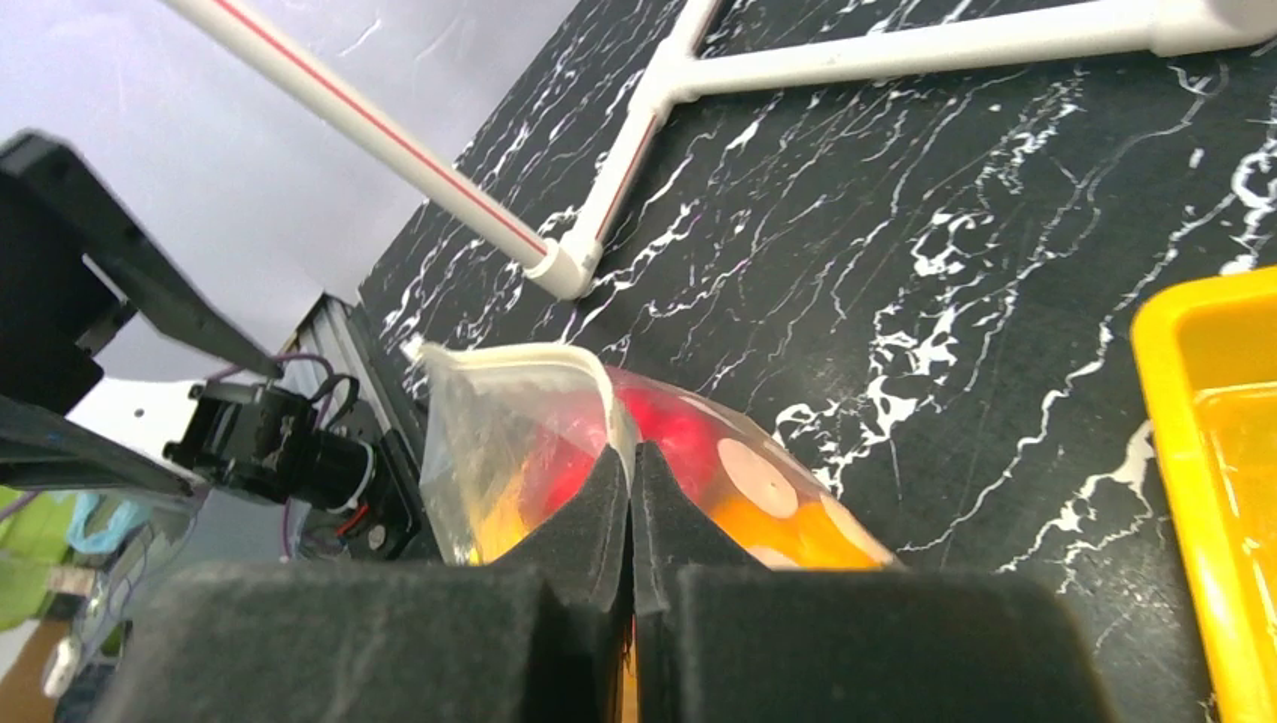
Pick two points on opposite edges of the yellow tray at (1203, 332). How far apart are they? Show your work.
True size ≈ 11.7 cm
Opposite edges: (1204, 280), (1204, 649)
Size in the image = 649 - 280 = 369 px
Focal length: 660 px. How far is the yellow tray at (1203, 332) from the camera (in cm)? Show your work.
Depth = focal length · true size / size in the image = 660 · 11.7 / 369 = 20.9 cm
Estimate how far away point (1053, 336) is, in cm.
29.6
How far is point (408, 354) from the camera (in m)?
0.633
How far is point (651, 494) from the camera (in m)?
0.106
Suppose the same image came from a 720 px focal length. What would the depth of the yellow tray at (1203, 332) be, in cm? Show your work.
Depth = focal length · true size / size in the image = 720 · 11.7 / 369 = 22.8 cm
